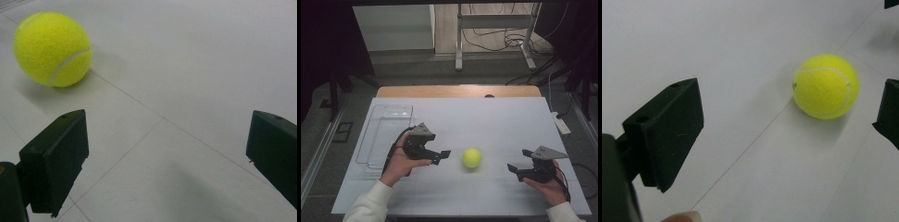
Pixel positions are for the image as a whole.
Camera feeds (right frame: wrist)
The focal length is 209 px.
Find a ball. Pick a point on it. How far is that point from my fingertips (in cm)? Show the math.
Where the fingertips would meet: pixel (786, 98), depth ≈ 10.8 cm
Ball: pixel (825, 86), depth ≈ 18.7 cm
Forward = object depth - fingertip depth = 18.7 - 10.8 = 7.9 cm
Right of the fingertips ≈ 3.9 cm
Down from the fingertips ≈ -1.4 cm
Total distance = √(forward² + right² + down²) = √(7.9² + 3.9² + (-1.4)²) = 8.9 cm
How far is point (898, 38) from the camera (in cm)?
34.8
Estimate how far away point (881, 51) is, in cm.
32.1
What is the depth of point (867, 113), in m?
0.253
